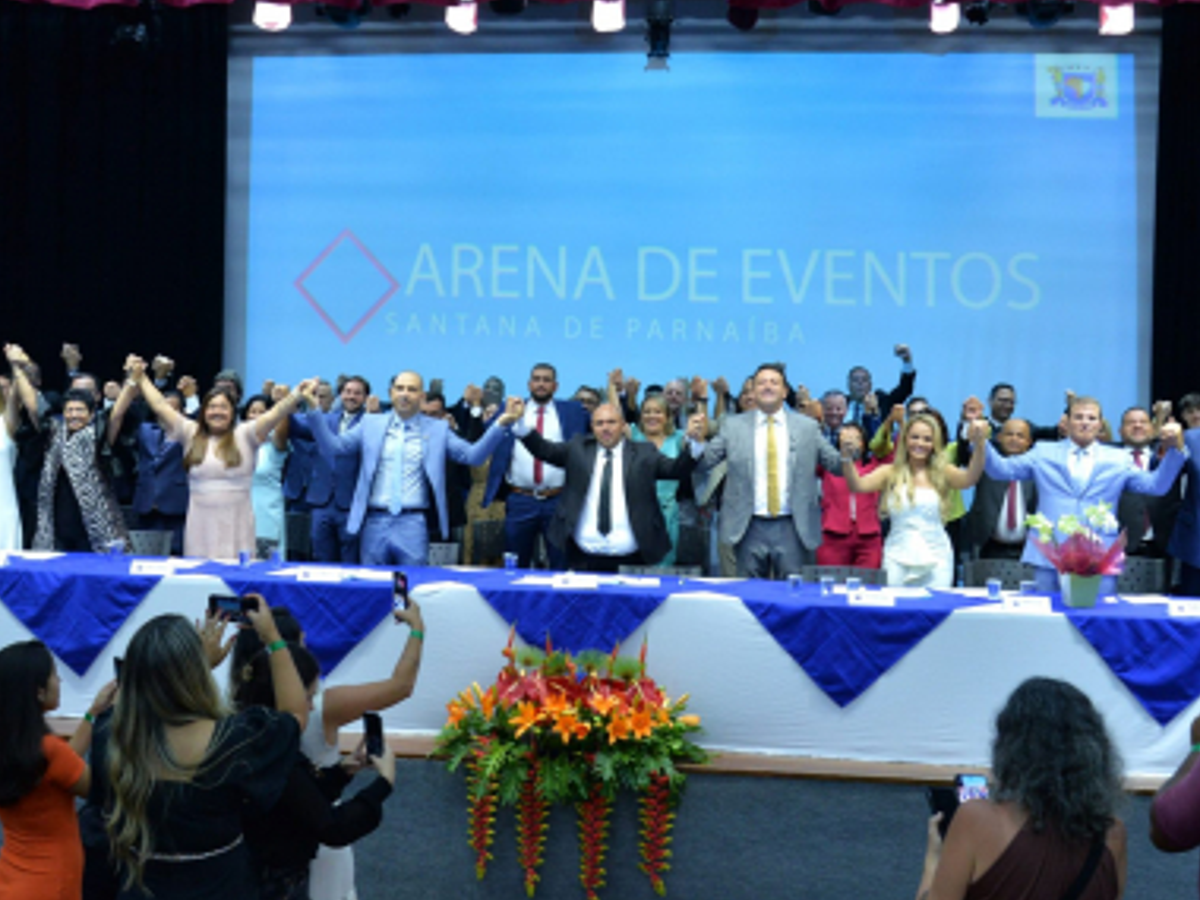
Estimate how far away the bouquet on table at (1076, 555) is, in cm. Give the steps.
Edges: (1088, 505), (1087, 607)
Real size ≈ 29.9 cm
Size in pixels = √((1088 − 1087)² + (607 − 505)²) = 102 px
Focal length ≈ 1480 px
Distance from the camera = focal length × real size ÷ size in pixels = 1480 × 29.9 ÷ 102 = 433.8 cm
